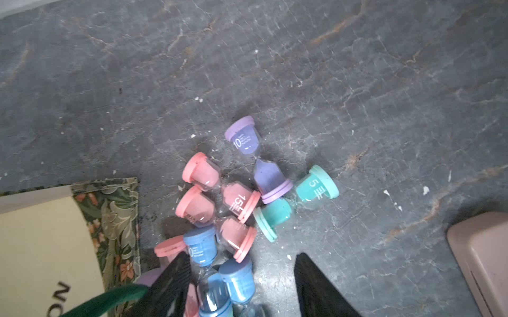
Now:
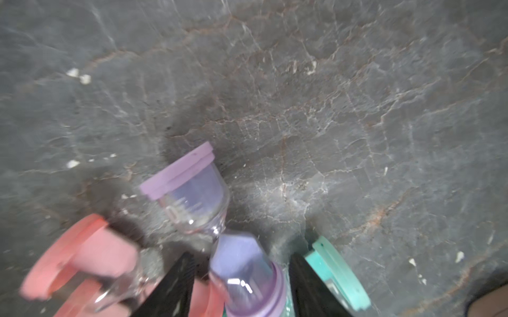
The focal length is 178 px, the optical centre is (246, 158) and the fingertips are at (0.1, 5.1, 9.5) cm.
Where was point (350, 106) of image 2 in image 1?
[324, 99]
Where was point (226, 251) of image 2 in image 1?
[261, 169]
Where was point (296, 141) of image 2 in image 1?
[295, 119]
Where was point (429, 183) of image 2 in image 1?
[385, 139]
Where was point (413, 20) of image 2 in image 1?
[352, 54]
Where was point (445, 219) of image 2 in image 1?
[405, 162]
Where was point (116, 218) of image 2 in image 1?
[209, 159]
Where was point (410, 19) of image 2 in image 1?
[351, 54]
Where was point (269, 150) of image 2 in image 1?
[281, 125]
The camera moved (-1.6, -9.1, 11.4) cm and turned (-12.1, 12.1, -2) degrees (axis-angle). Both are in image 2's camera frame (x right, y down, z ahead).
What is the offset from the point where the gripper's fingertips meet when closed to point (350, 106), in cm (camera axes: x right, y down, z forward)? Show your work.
Same point in image 1: (324, 99)
Lens distortion: small
With the camera's turn undone = (324, 99) rotated by (12.1, -12.1, 2) degrees = (290, 62)
Shift in x = 290 - 350 = -60 px
Pixels from centre = 290 - 246 = 44 px
Depth = (focal length * move right - pixels from centre * move ahead) / shift = (178 * (-1.6) - 44 * 11.4) / (-60) = (-284.8 - 501.6) / (-60) = -786.4 / (-60) = 13.1 cm
Right of the camera ~ 7.7 cm
Down from the camera ~ -3.6 cm
From the fingertips = (right, down, depth) - fingertips = (7.7, -3.6, 13.1) - (0.1, 5.1, 9.5) = (7.6, -8.7, 3.6) cm
Between the fingers? no
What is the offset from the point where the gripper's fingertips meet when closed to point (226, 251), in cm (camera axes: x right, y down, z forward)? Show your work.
Same point in image 1: (261, 169)
Lens distortion: small
With the camera's turn undone = (261, 169) rotated by (12.1, -12.1, 2) degrees = (223, 131)
Shift in y = 131 - 251 = -120 px
Pixels from centre = 131 - 158 = -27 px
Depth = (focal length * move down - pixels from centre * move ahead) / shift = (178 * (-9.1) - (-27) * 11.4) / (-120) = (-1619.8 - (-307.8)) / (-120) = -1312 / (-120) = 10.9 cm
Right of the camera ~ -1.2 cm
Down from the camera ~ 5.3 cm
From the fingertips = (right, down, depth) - fingertips = (-1.2, 5.3, 10.9) - (0.1, 5.1, 9.5) = (-1.3, 0.2, 1.4) cm
Between the fingers? maybe
